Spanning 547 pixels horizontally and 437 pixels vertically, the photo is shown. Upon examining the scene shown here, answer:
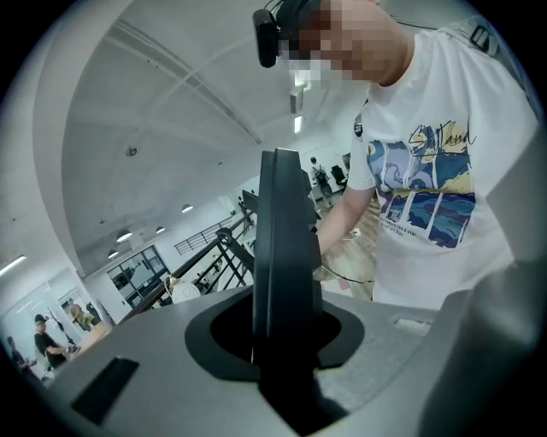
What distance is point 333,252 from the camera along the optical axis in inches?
79.39

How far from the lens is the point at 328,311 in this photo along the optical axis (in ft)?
0.203

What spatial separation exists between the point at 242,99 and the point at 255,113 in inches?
30.50

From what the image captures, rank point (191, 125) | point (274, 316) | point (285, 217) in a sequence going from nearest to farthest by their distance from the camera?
point (274, 316)
point (285, 217)
point (191, 125)

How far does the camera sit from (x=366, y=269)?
137.0 cm

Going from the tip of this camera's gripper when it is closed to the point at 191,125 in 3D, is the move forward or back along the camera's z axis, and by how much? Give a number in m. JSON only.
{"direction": "forward", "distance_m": 2.062}

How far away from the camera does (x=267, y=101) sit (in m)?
2.707

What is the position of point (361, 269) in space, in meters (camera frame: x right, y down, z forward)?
(1.120, 0.699, 1.420)

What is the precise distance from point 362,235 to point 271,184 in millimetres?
2464

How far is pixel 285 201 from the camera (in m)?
0.078

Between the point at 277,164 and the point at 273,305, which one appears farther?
the point at 277,164

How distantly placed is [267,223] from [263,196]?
0.063 feet

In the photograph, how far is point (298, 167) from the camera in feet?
0.301

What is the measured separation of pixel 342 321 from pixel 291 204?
71 millimetres

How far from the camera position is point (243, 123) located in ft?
10.307

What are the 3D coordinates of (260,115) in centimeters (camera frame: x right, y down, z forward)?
(-42.2, -290.9, 316.6)

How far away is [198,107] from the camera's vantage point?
184.3 cm

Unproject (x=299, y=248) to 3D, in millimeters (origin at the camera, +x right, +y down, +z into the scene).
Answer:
(13, 18, 66)

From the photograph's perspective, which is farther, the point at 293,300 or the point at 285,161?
the point at 285,161

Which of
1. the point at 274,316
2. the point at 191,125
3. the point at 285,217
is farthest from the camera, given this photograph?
the point at 191,125

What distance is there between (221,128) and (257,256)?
3.851 metres

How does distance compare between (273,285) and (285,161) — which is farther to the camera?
(285,161)

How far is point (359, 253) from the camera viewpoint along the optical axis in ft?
5.505

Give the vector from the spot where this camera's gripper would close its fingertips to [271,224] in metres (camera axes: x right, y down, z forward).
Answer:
(-0.010, -0.048, -0.038)

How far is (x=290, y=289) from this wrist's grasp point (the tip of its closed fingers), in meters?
0.055
